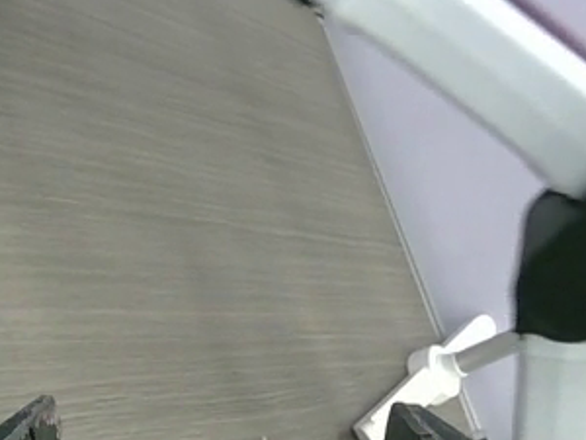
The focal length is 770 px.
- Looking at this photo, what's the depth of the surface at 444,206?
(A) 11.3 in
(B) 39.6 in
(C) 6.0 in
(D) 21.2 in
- B
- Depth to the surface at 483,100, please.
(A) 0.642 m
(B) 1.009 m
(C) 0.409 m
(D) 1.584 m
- C
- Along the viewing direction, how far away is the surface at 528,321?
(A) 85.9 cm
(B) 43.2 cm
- B
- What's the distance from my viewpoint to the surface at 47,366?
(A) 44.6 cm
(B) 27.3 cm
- A
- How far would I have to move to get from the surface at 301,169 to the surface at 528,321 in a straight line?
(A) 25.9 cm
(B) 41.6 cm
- B
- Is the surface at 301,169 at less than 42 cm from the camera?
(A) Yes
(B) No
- B
